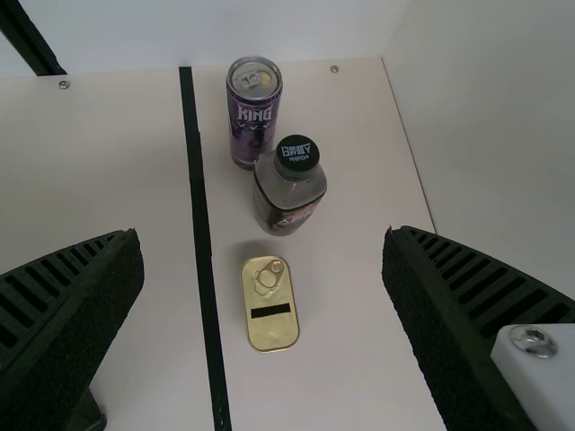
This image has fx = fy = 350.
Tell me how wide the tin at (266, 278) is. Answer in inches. roughly 2.1 inches
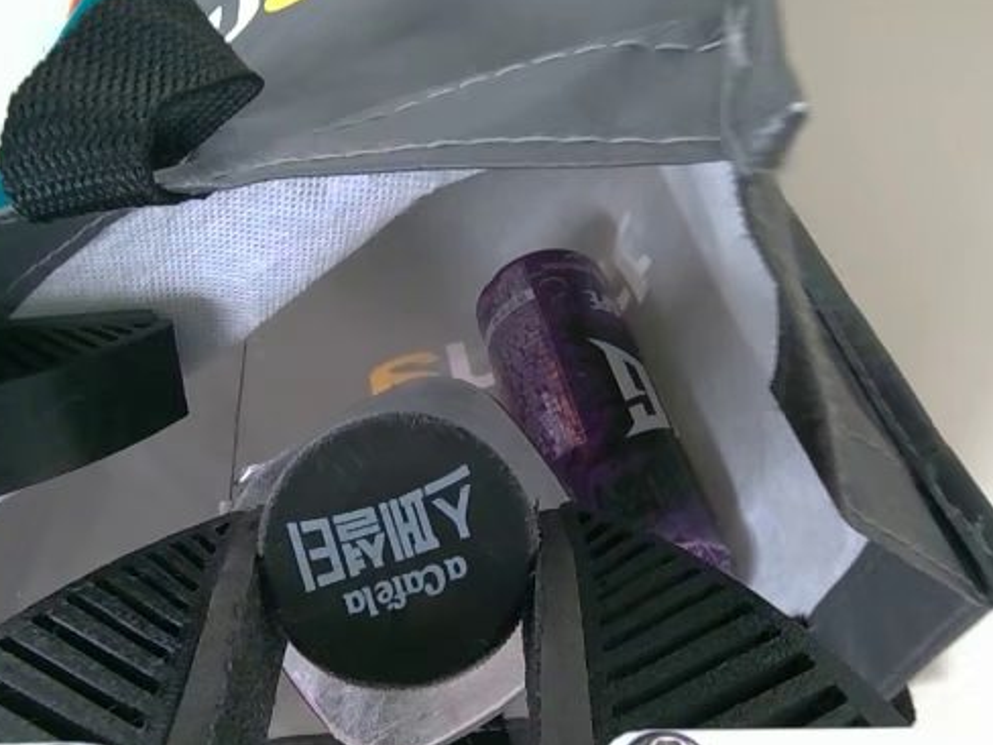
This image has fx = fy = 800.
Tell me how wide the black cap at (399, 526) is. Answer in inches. roughly 1.4 inches
